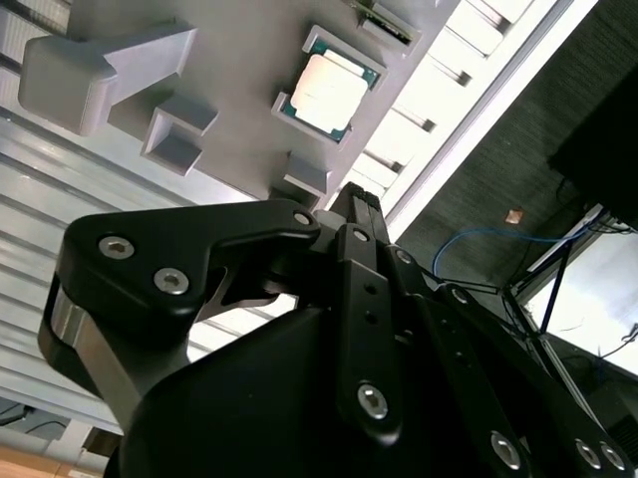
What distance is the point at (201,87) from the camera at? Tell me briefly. Approximately 28.0 cm.
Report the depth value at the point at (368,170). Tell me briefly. Maybe 31.8 cm.
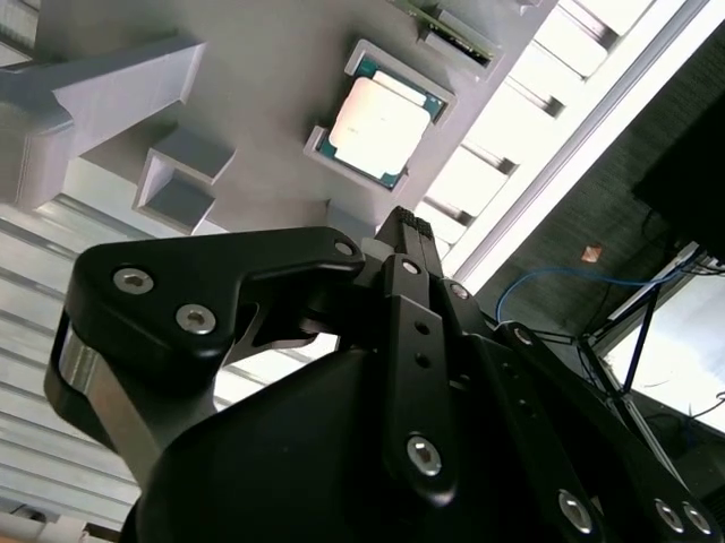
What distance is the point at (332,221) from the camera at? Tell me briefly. Approximately 25.5 cm.
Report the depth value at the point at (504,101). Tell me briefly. Maybe 24.2 cm.
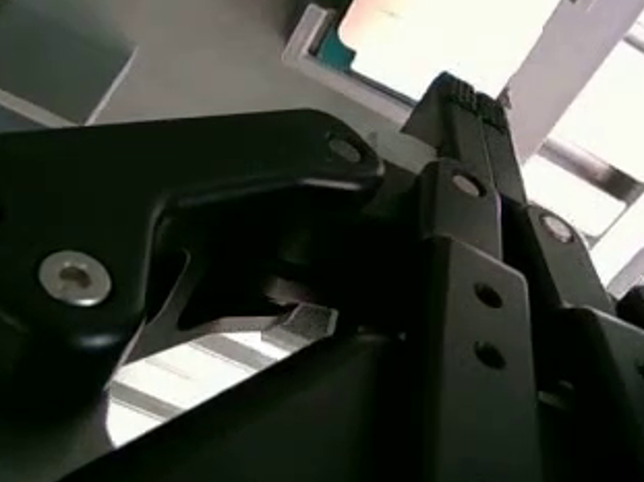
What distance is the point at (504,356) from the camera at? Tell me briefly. Approximately 8.7 cm.
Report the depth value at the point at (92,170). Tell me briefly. Maybe 9.2 cm.
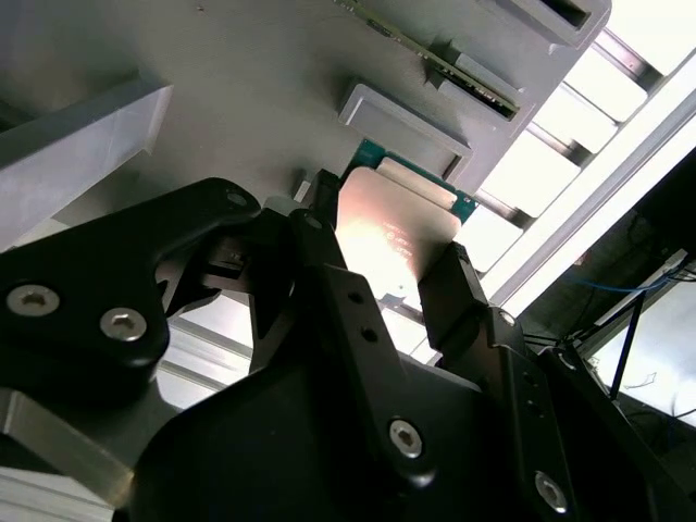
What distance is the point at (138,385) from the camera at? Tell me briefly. Approximately 6.4 cm.
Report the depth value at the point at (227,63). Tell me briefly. Maybe 17.6 cm.
